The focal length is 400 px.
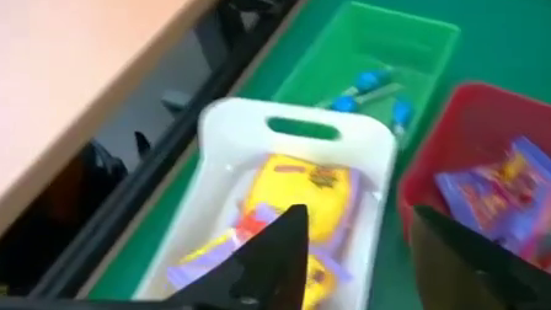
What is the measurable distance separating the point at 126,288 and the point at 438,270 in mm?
287

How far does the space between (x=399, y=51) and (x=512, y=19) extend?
150 mm

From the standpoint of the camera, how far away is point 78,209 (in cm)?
79.4

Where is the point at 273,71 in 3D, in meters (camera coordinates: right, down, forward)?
(-0.001, -0.089, 0.427)

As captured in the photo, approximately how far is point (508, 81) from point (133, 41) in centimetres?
39.7

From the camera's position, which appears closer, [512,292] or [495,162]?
[512,292]

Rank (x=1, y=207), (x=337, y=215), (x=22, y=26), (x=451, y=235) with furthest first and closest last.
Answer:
(x=22, y=26)
(x=1, y=207)
(x=337, y=215)
(x=451, y=235)

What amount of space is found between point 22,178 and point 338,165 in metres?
0.279

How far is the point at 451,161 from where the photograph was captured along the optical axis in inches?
12.77

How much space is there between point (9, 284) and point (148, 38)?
0.521 meters

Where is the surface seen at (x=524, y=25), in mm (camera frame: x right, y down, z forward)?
(270, -141, 408)

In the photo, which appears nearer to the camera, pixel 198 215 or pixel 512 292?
pixel 512 292

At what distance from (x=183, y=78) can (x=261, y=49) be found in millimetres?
92

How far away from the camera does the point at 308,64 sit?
34.7 cm

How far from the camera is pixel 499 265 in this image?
0.066 meters

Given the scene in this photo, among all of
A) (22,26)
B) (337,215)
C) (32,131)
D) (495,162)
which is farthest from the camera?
(22,26)

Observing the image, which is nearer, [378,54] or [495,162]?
[495,162]

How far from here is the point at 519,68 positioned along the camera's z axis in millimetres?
375

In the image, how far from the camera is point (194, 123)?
0.384 m

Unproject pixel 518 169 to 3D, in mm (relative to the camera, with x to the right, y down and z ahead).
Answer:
(189, 11, 293)

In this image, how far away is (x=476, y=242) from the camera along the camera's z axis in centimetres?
7.6

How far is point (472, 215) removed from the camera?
0.285 meters

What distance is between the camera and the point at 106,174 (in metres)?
0.877
